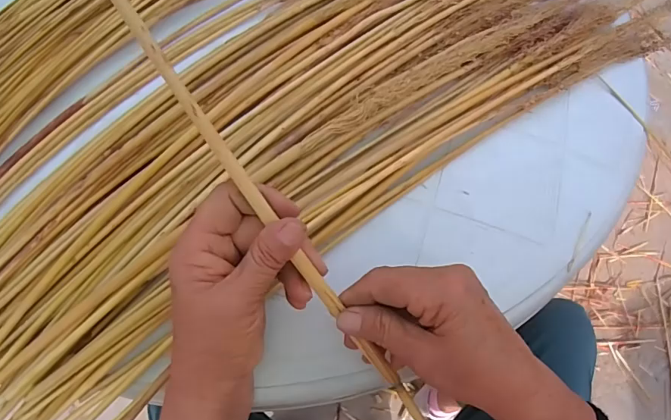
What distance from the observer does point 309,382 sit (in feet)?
0.945

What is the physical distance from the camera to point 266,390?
0.954ft

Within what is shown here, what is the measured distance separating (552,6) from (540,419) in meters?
0.419

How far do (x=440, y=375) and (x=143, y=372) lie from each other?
20.3 centimetres

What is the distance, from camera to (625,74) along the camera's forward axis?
0.417m

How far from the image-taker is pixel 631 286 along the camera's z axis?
3.437 ft

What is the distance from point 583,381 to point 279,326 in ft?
1.387

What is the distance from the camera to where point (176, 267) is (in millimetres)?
235

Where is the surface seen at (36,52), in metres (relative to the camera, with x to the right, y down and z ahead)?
(-0.297, -0.172, 0.382)

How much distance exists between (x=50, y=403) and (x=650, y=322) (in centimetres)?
130.5

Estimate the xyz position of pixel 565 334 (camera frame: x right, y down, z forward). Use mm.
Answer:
(285, 144, 511)

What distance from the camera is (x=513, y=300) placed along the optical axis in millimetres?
314

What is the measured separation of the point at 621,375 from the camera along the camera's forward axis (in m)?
0.965

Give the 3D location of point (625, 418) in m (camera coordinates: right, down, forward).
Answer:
(0.739, 0.495, 0.922)

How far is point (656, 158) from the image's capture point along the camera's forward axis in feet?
4.018

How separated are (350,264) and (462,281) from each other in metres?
0.116

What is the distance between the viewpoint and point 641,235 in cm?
113.2

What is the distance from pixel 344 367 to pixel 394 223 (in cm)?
11.2
